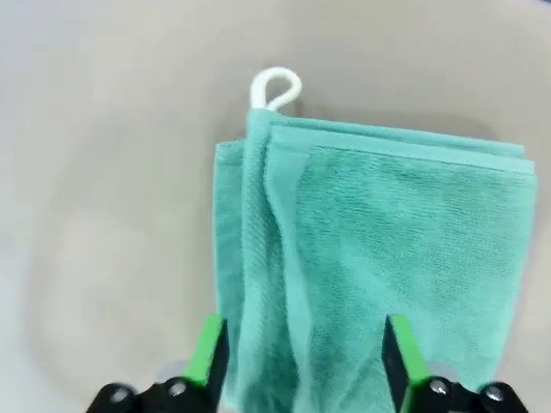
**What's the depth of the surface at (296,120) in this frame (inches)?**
7

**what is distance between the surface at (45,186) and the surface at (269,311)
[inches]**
6

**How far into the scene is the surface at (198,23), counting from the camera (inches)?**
7

